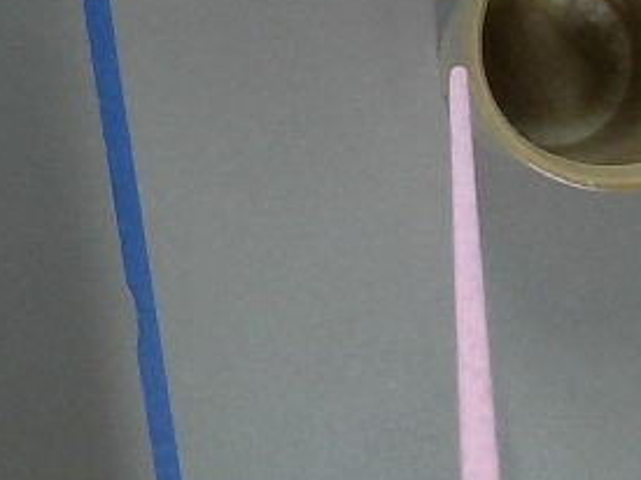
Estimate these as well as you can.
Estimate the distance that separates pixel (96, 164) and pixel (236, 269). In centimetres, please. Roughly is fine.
7
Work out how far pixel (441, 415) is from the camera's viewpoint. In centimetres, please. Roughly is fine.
43
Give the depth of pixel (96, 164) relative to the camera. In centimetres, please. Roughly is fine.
42
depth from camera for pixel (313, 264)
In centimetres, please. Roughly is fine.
43
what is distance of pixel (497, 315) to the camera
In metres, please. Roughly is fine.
0.43
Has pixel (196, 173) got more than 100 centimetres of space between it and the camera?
No
